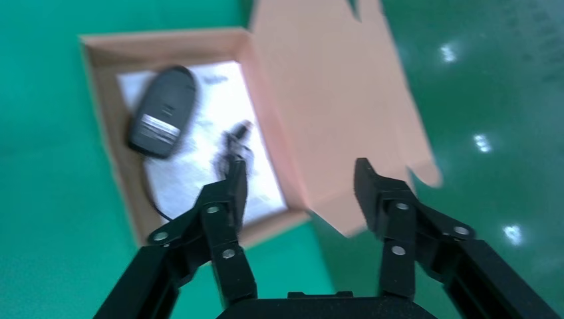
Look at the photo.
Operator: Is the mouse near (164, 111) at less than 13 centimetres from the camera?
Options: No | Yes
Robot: No
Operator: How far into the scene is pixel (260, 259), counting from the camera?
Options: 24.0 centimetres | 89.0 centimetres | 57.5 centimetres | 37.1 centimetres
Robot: 37.1 centimetres
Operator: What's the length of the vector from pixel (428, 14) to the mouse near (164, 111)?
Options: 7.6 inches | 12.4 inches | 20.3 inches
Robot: 20.3 inches
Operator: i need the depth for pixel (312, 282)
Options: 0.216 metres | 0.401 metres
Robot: 0.401 metres
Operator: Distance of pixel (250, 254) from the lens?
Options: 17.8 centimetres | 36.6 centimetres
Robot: 36.6 centimetres
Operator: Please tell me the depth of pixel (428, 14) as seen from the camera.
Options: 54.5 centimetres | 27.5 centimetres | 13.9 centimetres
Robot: 54.5 centimetres
